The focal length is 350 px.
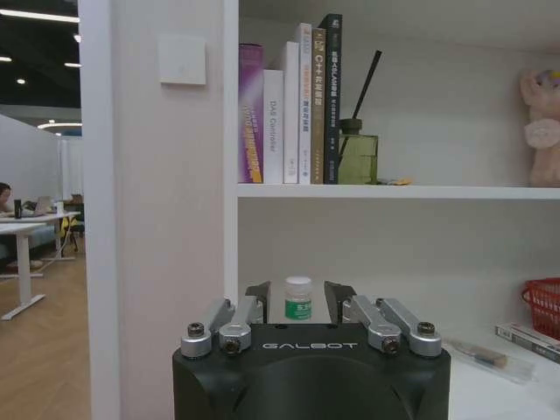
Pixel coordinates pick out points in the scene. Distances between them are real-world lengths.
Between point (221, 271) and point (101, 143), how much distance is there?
13.18 inches

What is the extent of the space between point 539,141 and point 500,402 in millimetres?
532

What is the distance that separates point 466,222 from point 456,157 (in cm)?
15.8

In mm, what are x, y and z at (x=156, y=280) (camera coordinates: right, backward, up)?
(-249, -689, -131)

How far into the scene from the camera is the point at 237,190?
45.8 centimetres

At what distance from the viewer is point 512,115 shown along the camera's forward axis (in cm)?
81.7

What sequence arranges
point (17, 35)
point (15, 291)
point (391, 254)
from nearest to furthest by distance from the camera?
point (391, 254) < point (15, 291) < point (17, 35)

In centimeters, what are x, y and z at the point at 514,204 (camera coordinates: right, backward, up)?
(57.1, -83.6, 2.6)

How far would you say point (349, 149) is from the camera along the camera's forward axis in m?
0.607

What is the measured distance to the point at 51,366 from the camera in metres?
2.070

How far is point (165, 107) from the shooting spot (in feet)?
2.180

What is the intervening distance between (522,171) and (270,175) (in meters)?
0.684

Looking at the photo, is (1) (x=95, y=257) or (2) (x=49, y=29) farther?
(2) (x=49, y=29)

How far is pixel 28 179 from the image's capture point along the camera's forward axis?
452.6cm

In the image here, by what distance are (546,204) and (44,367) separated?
101.74 inches

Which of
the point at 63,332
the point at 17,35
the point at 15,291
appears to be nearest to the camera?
the point at 63,332

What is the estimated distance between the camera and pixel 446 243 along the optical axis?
0.809 meters

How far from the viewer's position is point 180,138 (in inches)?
26.54

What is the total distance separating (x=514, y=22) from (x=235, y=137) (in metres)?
0.631

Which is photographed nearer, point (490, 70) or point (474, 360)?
point (474, 360)

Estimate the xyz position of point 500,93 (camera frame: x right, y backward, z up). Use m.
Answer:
(0.517, -0.805, 0.287)

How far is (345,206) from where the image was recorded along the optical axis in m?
0.750
